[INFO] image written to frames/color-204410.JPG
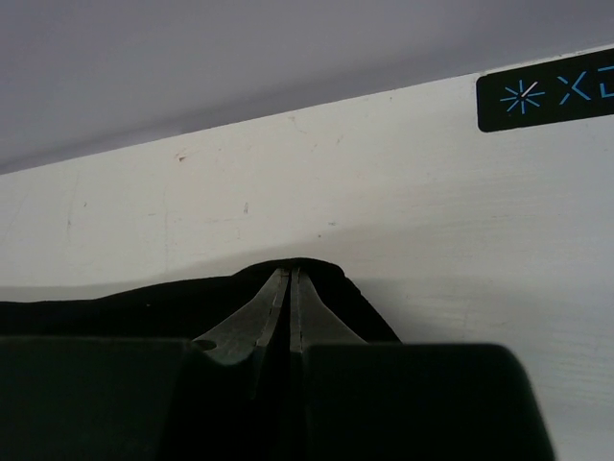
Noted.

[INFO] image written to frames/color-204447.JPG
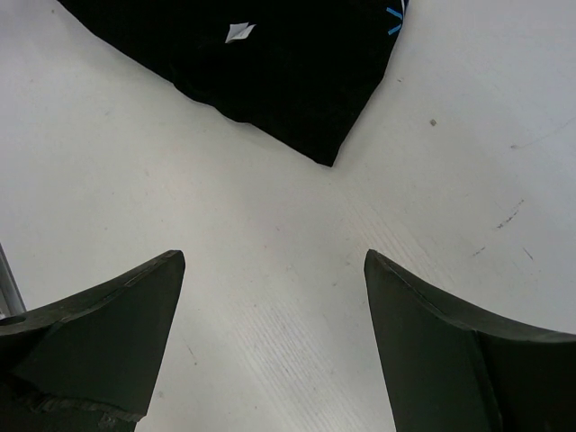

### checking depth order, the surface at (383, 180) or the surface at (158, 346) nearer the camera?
surface at (158, 346)

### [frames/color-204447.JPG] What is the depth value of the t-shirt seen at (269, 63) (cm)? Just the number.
36.6

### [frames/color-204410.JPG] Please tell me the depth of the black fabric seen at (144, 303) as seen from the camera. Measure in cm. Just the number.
26.3

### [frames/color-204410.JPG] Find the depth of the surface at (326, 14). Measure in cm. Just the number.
19.7

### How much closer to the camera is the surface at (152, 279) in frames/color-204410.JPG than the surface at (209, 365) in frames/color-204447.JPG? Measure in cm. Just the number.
7.5

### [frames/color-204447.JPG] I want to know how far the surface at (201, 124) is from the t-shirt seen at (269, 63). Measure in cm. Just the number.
10.1

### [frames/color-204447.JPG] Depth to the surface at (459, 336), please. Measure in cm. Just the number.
7.0

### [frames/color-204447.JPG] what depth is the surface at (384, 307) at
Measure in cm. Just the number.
12.3

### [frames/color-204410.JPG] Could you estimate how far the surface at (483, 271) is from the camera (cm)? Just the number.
17.5

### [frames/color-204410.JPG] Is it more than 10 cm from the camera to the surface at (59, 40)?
yes

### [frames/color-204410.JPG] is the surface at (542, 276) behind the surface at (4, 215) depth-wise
no

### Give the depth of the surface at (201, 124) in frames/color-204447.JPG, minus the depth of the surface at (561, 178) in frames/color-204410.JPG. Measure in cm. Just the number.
22.7

